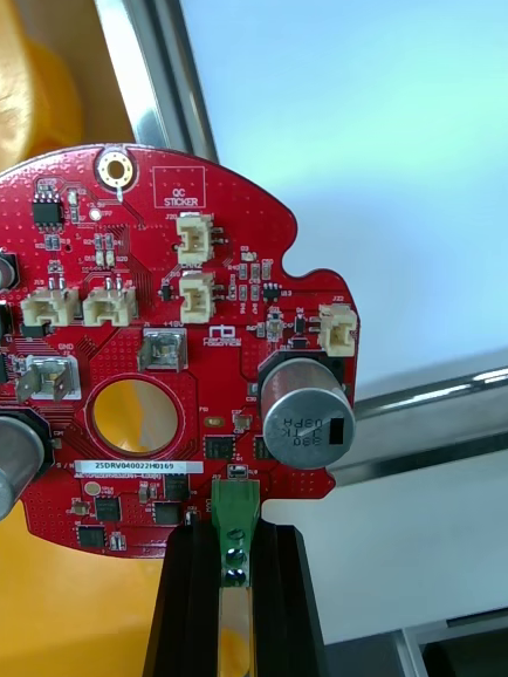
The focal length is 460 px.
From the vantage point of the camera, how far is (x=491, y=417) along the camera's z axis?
0.689ft

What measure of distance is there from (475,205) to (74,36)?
17.3cm

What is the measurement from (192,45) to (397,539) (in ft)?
0.856

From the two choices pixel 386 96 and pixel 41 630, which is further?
pixel 41 630

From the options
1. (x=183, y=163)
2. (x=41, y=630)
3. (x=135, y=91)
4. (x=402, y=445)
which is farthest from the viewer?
(x=41, y=630)

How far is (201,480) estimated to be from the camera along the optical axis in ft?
0.367

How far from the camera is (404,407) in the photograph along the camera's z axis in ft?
0.725

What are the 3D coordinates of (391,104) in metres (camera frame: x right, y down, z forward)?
(0.054, -0.092, 0.178)

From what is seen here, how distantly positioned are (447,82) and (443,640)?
556 mm

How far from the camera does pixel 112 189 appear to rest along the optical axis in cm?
8.8

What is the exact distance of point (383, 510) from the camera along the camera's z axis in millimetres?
253

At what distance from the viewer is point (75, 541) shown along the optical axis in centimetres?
11.8

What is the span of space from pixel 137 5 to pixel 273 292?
0.406 ft

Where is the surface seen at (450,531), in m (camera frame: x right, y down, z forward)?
(0.109, 0.107, 0.262)

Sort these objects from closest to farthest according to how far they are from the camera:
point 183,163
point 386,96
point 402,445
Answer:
point 183,163, point 386,96, point 402,445

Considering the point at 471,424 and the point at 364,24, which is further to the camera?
the point at 471,424

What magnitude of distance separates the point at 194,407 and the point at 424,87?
15.6 cm

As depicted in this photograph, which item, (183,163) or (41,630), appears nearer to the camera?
(183,163)

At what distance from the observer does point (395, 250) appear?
0.653 feet

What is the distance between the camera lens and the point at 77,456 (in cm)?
10.8

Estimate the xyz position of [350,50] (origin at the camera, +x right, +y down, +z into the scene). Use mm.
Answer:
(37, -109, 170)

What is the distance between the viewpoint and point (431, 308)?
0.692 feet

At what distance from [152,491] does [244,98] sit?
14.4cm
